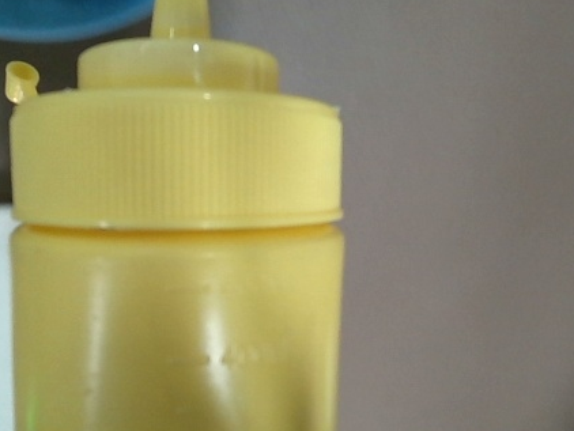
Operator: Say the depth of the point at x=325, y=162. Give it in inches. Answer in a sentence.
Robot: The point at x=325, y=162 is at a depth of 3.4 inches.
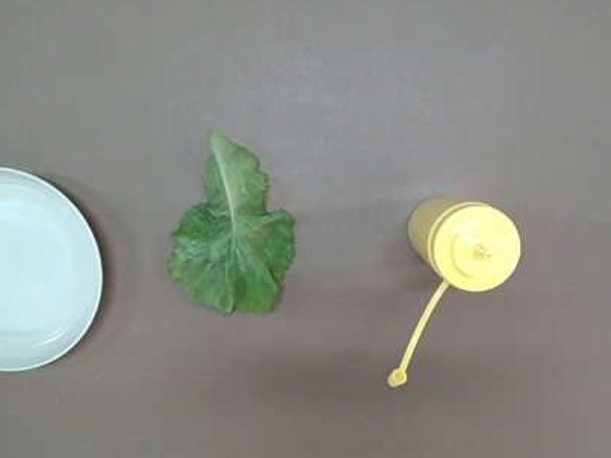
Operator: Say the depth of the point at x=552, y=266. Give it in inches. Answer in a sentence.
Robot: The point at x=552, y=266 is at a depth of 22.2 inches.
